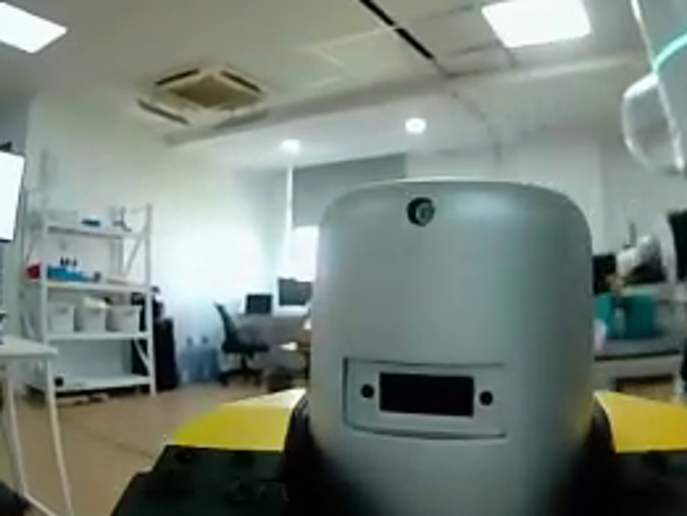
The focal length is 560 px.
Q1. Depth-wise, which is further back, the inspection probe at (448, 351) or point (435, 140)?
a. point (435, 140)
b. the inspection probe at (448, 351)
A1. a

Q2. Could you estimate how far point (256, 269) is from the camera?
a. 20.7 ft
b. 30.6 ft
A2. a

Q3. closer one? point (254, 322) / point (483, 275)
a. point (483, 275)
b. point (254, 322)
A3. a

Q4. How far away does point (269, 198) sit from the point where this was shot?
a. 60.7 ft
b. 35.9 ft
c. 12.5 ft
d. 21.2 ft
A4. d

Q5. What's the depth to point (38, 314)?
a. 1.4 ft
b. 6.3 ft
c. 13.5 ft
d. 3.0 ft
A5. c

